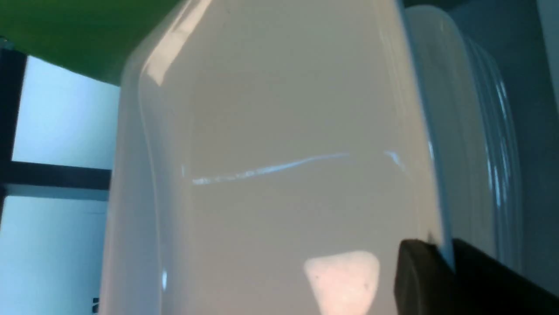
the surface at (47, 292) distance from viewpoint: 109.6 cm
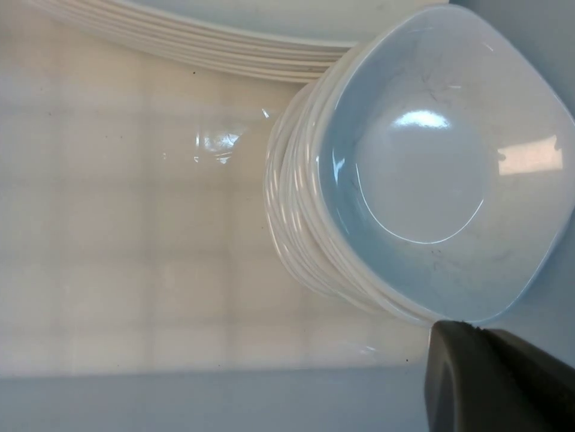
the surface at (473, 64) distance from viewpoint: 25.3 cm
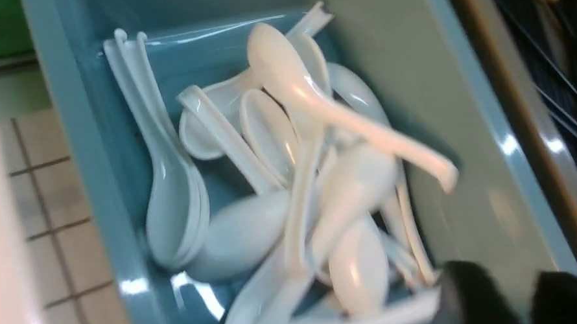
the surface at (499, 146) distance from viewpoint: 33.4 cm
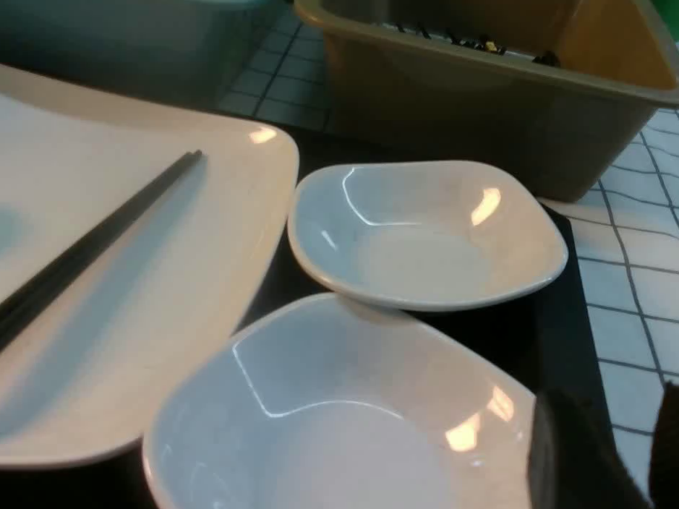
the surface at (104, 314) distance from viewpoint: 30.0 cm
